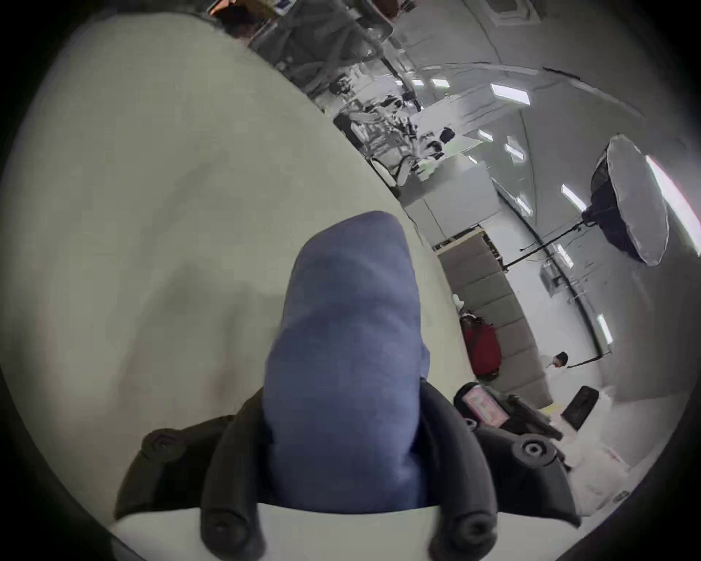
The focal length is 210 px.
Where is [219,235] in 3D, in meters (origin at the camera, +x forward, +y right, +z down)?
(0.132, -0.097, -0.034)

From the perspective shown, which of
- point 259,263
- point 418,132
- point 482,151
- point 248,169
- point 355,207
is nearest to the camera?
point 259,263

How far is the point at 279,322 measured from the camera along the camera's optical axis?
147 mm

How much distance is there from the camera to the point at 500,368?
2.644ft

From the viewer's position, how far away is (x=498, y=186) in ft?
20.389

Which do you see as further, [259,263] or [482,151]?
[482,151]

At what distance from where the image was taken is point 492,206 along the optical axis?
2873 mm

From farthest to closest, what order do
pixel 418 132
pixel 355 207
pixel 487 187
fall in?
1. pixel 487 187
2. pixel 418 132
3. pixel 355 207

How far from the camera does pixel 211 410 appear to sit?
0.080 meters

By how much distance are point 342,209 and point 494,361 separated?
92.4cm

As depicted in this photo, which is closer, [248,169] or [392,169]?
[248,169]

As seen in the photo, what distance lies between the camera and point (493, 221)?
617.8 centimetres

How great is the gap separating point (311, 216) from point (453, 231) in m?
3.681

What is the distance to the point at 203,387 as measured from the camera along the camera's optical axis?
0.083 m

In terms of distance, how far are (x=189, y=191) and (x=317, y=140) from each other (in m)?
0.402

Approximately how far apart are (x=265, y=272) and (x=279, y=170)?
0.519 ft

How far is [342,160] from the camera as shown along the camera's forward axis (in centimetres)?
50.3

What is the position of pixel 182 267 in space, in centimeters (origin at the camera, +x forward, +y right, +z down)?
(10.0, -10.3, -0.8)

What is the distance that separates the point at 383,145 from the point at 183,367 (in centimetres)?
397.6

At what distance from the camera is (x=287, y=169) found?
0.250 metres

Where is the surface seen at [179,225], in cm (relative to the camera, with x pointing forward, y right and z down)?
(10.6, -11.6, -3.8)

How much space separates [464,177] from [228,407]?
11.667 ft

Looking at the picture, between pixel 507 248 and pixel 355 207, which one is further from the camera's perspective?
pixel 507 248
